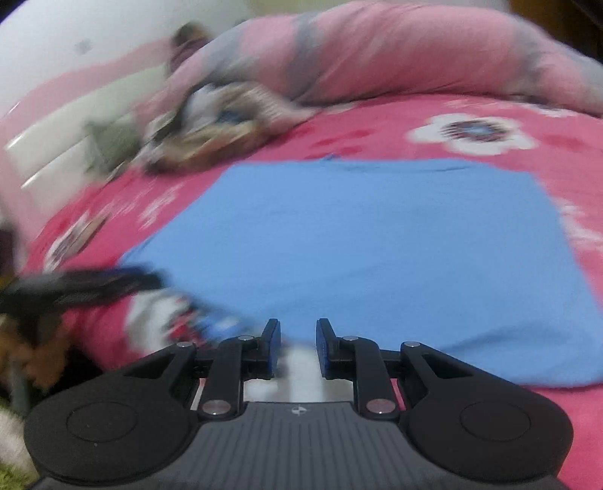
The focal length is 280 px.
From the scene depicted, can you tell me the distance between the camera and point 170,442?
0.143 ft

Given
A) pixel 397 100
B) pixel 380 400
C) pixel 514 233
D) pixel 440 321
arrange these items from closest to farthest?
pixel 380 400
pixel 440 321
pixel 514 233
pixel 397 100

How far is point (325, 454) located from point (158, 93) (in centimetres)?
100.0

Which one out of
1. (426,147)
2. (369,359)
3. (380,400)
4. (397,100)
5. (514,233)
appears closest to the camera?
(380,400)

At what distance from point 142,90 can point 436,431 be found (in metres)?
1.540

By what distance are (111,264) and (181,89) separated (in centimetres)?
63.5

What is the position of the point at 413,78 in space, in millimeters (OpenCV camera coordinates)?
(303, -477, 593)

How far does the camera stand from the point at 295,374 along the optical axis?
6.65 inches

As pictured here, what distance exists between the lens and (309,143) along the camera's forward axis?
1.782 ft

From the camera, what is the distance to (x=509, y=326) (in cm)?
13.4

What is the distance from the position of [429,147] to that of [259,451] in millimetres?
473

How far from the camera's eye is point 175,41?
1085mm

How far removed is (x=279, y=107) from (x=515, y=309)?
0.604m

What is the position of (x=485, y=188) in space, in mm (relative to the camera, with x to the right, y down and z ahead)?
(205, -77, 254)

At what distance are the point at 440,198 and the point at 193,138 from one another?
515 mm

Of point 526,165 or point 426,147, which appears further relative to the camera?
point 426,147

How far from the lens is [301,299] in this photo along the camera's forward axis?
0.209 metres

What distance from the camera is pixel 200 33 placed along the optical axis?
1063 mm

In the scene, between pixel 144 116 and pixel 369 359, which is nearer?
pixel 369 359

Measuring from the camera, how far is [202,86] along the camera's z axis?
21.00 inches

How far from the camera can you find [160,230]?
0.371 metres

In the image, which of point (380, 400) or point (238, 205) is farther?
point (238, 205)

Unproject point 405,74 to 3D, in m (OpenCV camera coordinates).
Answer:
(0.279, -0.483, 0.587)
